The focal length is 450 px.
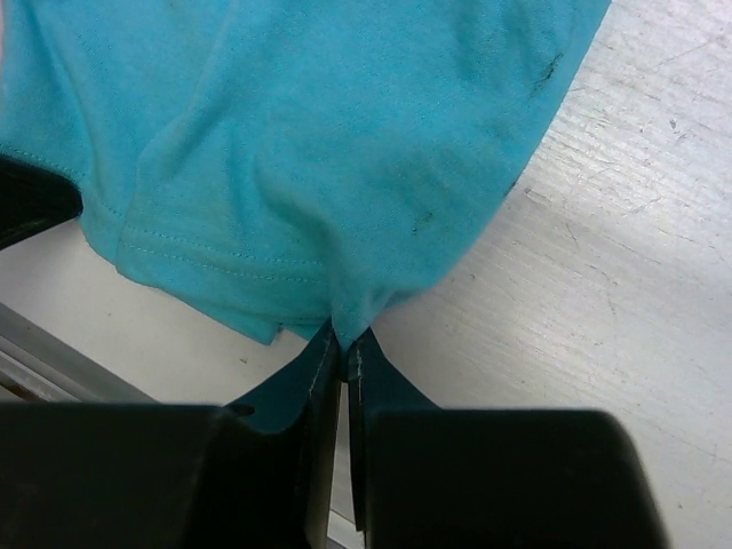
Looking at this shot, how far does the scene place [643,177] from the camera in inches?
4.85

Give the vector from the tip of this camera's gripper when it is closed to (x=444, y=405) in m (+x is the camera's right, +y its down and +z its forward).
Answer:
(0.032, 0.025, 0.000)

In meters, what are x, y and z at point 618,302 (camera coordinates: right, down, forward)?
(0.074, 0.006, 0.131)

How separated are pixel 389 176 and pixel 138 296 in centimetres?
10.8

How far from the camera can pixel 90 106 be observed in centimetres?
15.2

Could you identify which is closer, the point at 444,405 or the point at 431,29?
the point at 431,29

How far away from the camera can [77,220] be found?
0.554 feet

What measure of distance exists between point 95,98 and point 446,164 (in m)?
0.122

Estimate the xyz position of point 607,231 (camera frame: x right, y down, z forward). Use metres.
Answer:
(0.069, -0.014, 0.128)

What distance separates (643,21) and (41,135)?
193mm

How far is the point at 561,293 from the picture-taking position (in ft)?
0.440

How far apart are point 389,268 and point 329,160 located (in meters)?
0.037

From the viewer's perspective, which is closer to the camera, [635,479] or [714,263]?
[635,479]

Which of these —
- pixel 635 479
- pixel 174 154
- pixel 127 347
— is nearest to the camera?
pixel 635 479

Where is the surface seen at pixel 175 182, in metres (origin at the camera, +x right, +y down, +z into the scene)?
(-0.062, -0.032, 0.145)

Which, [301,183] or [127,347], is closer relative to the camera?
[301,183]

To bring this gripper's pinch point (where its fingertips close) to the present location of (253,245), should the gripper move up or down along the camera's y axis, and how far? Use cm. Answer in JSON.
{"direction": "up", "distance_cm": 2.8}

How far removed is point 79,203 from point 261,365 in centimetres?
8.9

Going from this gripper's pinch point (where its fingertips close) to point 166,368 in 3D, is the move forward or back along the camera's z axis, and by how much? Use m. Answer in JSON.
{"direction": "forward", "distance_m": 0.024}

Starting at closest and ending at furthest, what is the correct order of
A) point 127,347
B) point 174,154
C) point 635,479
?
point 635,479, point 174,154, point 127,347

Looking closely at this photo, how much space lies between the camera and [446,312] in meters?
0.143

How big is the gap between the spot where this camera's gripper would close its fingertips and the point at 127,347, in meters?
0.093

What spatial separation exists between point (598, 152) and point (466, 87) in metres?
0.041

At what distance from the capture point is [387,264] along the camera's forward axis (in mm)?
134

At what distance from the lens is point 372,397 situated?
8.4 cm

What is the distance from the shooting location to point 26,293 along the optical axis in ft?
0.600

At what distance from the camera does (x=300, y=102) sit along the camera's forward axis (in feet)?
0.446
